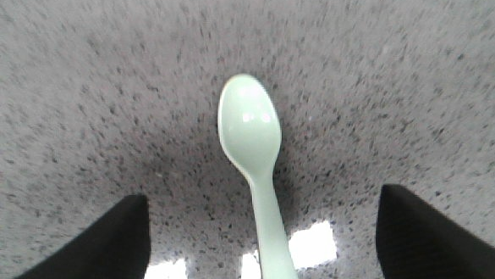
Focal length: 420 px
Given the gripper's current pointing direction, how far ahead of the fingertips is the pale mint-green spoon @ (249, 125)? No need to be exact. 4 inches
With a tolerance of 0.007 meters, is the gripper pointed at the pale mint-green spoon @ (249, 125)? no
